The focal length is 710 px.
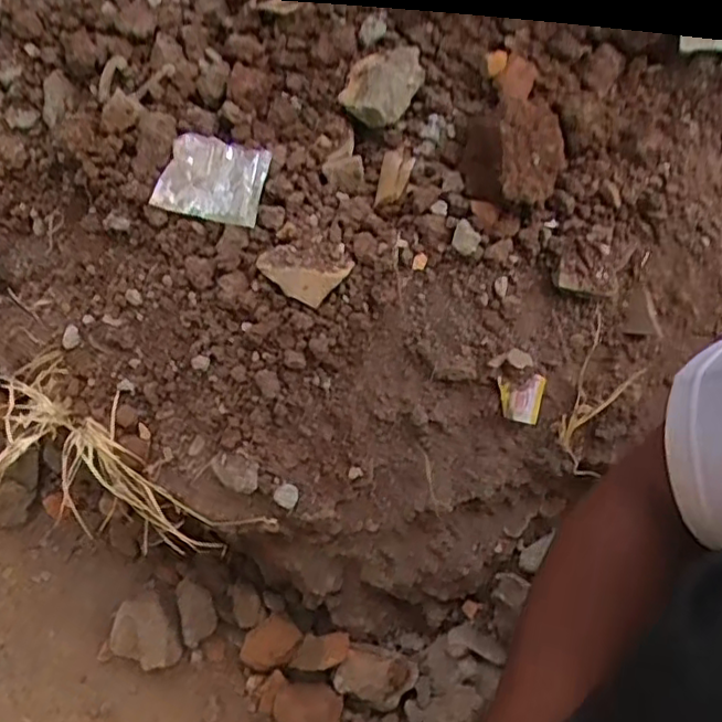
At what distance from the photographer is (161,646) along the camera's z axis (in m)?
0.634

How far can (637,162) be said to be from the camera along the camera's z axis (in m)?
0.476

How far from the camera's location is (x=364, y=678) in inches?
23.51

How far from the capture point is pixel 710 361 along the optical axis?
334 millimetres

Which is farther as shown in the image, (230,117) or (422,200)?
(230,117)

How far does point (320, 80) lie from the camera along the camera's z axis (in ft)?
1.780

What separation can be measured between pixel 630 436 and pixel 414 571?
0.659 feet

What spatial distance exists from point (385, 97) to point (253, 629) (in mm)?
468

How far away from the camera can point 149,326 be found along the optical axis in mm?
525

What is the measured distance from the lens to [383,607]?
61.3 centimetres

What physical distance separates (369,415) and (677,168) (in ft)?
0.894

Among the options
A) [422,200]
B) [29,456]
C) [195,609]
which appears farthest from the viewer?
[29,456]

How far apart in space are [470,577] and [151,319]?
0.322m

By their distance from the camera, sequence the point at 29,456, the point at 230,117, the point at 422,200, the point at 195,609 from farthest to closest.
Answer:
the point at 29,456
the point at 195,609
the point at 230,117
the point at 422,200

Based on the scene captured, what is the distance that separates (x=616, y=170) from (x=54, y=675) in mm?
650

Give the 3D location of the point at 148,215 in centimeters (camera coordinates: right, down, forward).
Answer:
(-15.6, -10.7, 52.0)

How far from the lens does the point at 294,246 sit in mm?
488

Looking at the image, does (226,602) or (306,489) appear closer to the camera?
(306,489)

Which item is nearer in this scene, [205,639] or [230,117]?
[230,117]

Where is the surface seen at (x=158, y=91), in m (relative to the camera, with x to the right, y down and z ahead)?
(-0.157, -0.209, 0.549)

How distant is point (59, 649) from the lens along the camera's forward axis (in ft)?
2.202

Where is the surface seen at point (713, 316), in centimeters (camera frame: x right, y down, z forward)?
(24.1, -3.1, 48.5)

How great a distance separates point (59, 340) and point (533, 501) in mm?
399
